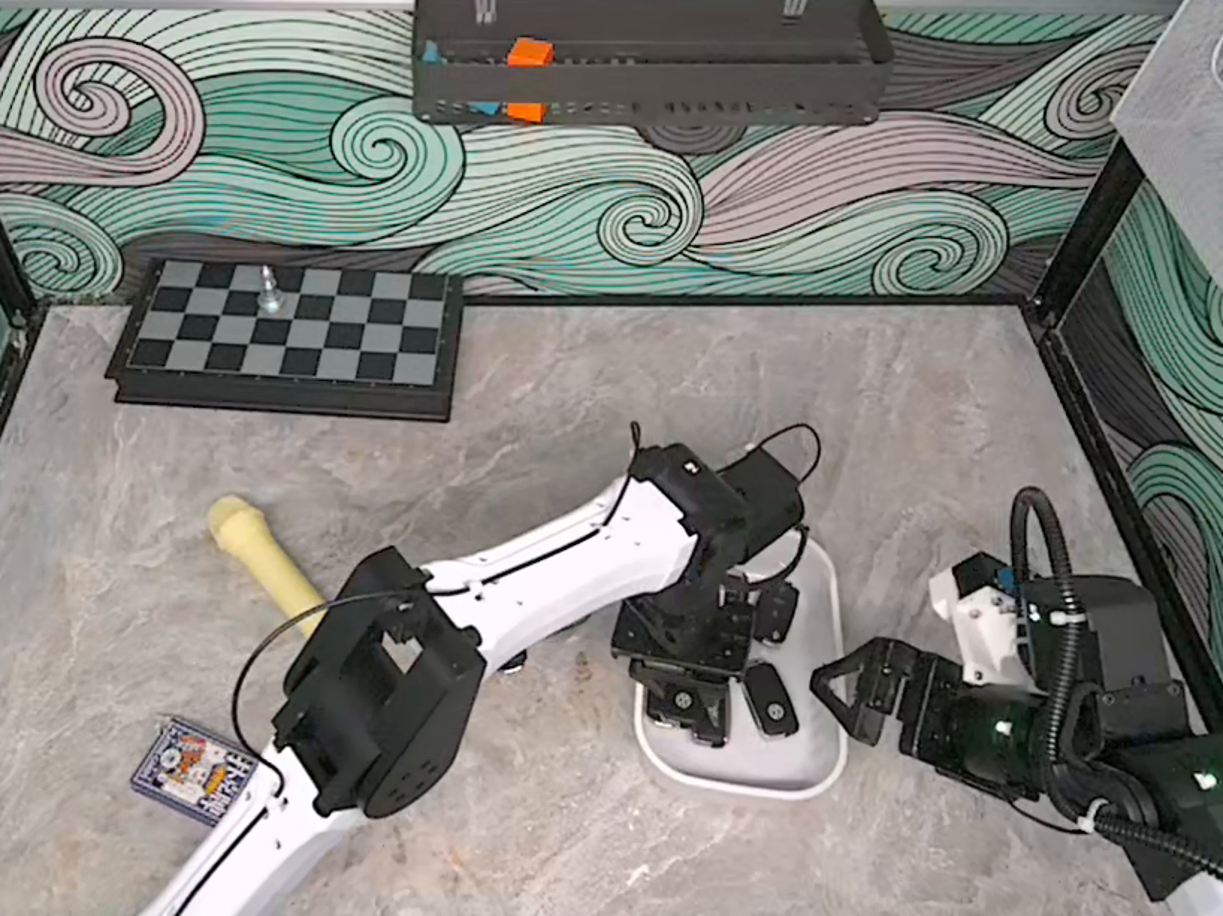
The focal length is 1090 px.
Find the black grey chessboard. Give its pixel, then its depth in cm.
(204, 332), 115.5 cm
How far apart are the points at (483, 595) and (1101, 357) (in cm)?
91.0
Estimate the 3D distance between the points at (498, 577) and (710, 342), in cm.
66.6
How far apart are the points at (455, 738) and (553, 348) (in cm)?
65.9
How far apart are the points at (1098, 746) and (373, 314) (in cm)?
79.6
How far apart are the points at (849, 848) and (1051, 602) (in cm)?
35.7
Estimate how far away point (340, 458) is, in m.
1.102
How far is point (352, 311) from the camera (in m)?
1.178
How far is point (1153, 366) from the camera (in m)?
1.102
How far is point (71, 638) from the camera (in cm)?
97.2
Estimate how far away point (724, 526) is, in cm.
68.3
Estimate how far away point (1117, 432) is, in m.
1.167
